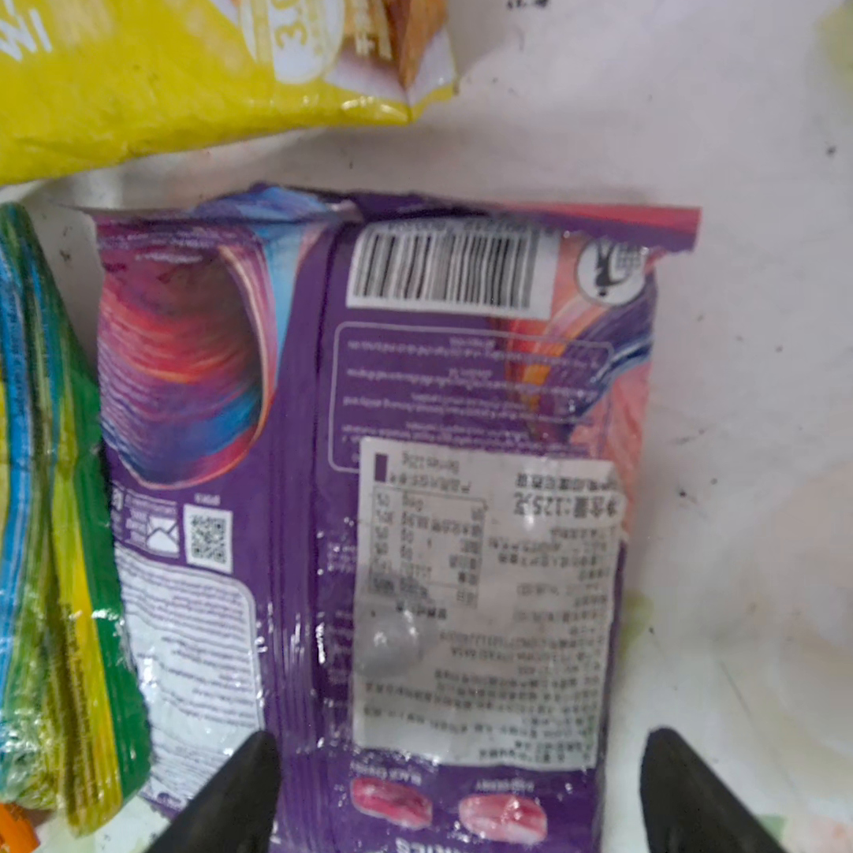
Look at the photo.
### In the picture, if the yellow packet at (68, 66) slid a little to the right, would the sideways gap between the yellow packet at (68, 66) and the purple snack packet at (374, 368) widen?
no

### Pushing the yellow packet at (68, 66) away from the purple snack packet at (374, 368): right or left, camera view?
left

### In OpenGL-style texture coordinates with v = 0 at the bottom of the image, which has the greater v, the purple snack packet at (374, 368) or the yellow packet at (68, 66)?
the yellow packet

